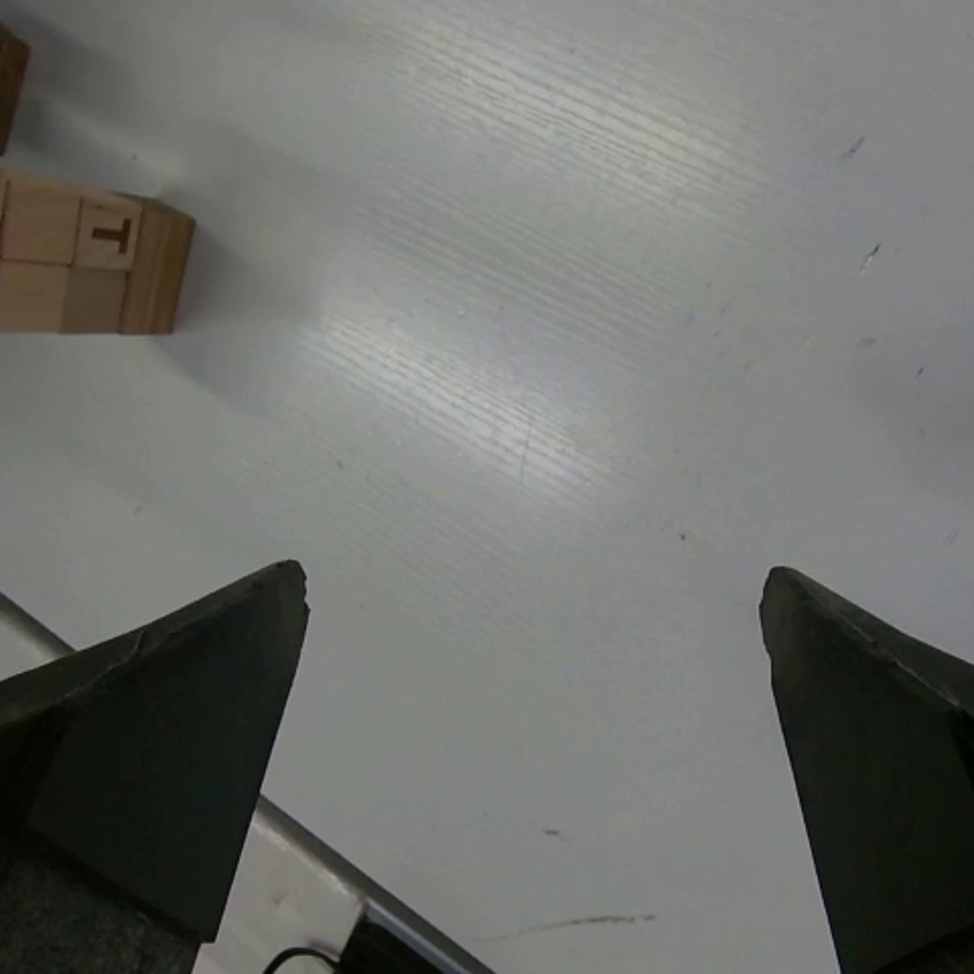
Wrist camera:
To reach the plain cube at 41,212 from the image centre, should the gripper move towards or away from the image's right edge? Away from.
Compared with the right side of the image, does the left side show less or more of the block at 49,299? More.
